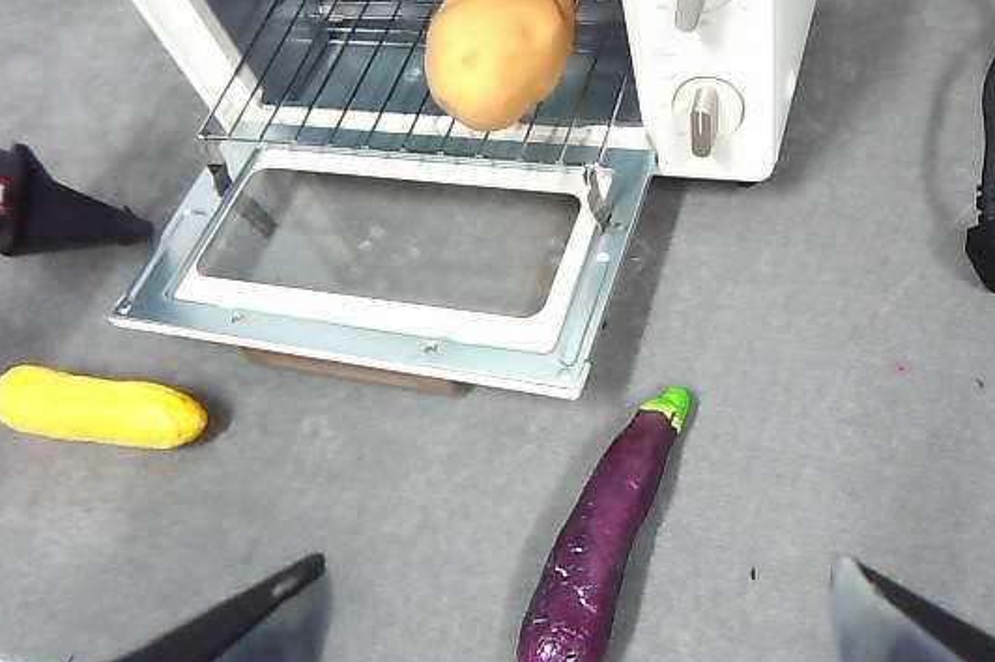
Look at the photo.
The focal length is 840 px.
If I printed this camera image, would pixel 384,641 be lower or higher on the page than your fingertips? In the camera image, pixel 384,641 appears lower than the fingertips.
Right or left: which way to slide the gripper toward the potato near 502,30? Left, I think.
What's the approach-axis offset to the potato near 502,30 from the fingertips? Approx. 0.324 metres.
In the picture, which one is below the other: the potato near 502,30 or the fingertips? The fingertips appear below the potato near 502,30 in the picture.
